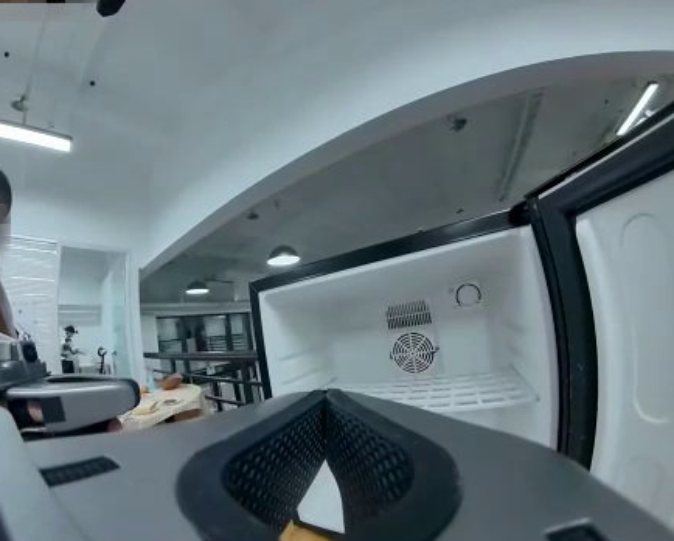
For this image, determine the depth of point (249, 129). roughly 1700 millimeters
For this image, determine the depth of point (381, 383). roughly 443 millimeters
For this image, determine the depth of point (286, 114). roughly 1518 millimeters
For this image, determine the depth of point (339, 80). roughly 1331 millimeters
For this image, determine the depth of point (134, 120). roughly 1868 millimeters
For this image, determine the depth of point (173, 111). roughly 1986 millimeters
